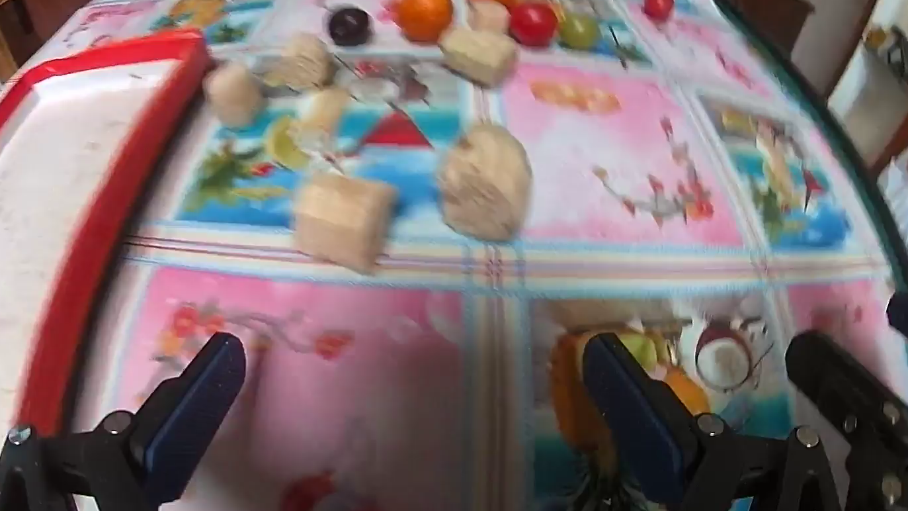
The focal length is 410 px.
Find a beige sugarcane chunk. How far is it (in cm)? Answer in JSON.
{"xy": [339, 214], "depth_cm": 12.6}
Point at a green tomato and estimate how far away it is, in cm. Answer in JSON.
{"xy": [578, 32], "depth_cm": 21.9}
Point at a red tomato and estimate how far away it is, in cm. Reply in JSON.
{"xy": [534, 22], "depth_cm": 21.3}
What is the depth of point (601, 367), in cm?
9.5
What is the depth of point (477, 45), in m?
0.19
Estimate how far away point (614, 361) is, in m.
0.09
